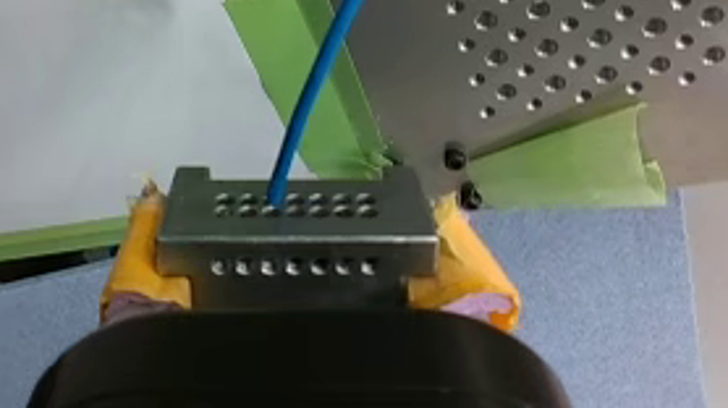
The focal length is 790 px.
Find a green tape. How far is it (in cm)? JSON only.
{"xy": [580, 166], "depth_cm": 35.8}
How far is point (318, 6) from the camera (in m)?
0.33
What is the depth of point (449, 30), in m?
0.33
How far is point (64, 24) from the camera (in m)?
0.36
